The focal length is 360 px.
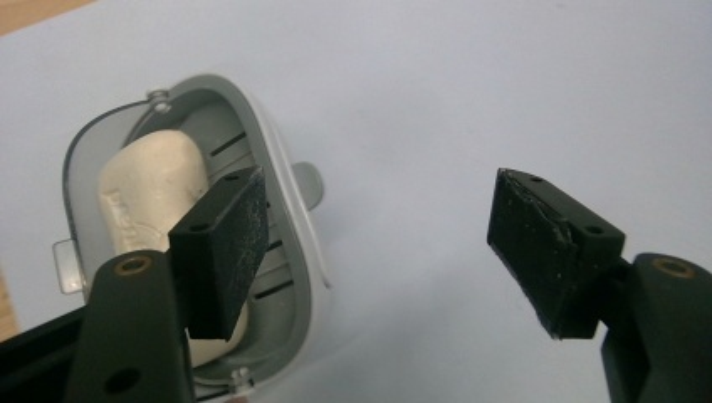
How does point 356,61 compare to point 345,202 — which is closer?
point 345,202

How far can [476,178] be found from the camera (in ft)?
0.675

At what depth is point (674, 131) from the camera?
222mm

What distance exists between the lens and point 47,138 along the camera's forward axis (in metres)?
0.189

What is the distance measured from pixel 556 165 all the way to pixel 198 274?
0.207 metres

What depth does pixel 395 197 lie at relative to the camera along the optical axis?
0.653ft

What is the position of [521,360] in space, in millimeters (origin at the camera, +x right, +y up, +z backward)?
(85, -82, -185)

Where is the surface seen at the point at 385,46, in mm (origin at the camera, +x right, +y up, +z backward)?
(19, 94, -221)

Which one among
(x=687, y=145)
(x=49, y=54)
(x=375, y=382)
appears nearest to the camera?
(x=375, y=382)

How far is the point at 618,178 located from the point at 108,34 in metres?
0.308

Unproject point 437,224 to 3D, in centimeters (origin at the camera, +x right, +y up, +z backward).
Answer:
(4.5, -1.3, -19.8)

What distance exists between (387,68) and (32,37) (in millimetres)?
199

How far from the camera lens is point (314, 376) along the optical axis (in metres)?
0.175

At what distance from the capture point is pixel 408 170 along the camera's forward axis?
0.203 metres

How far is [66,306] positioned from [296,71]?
0.553 feet

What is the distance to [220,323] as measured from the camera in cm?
7.7

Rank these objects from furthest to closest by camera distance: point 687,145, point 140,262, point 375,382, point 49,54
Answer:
1. point 687,145
2. point 49,54
3. point 375,382
4. point 140,262

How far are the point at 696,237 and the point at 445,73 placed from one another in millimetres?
173

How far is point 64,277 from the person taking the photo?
172 millimetres

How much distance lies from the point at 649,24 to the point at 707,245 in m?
0.148

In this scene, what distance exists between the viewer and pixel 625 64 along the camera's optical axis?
0.233 m

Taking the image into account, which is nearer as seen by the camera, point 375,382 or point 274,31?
point 375,382

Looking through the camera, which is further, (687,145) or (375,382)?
(687,145)
